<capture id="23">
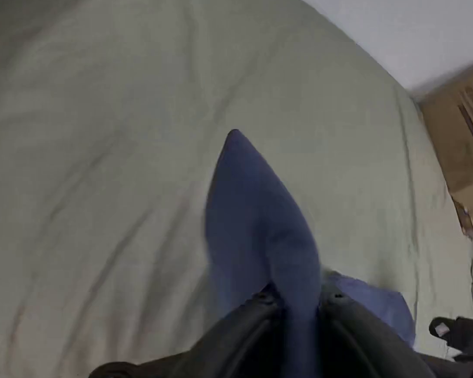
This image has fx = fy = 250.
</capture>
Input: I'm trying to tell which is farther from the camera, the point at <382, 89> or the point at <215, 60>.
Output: the point at <382, 89>
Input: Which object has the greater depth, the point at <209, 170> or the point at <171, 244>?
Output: the point at <209, 170>
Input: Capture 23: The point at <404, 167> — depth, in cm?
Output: about 57.2 cm
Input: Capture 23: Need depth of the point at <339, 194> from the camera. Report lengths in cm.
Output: about 39.7 cm
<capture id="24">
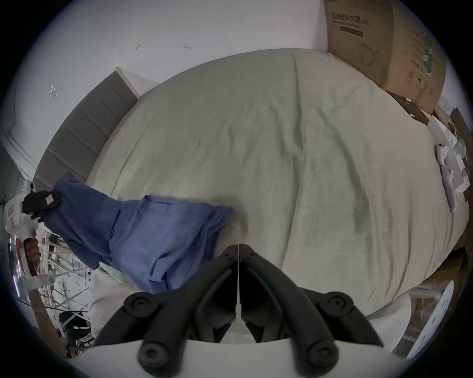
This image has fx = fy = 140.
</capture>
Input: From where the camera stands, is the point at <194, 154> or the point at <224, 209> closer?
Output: the point at <224, 209>
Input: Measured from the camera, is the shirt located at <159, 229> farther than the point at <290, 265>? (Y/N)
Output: Y
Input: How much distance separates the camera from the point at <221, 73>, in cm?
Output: about 45.6 cm
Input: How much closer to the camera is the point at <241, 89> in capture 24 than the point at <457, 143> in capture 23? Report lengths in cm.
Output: 40.7 cm
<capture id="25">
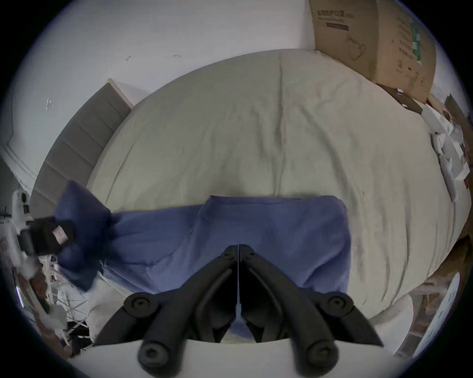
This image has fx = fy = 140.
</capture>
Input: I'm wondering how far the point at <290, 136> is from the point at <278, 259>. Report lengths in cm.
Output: about 18.8 cm
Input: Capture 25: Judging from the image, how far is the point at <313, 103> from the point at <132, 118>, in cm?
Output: about 89.8 cm
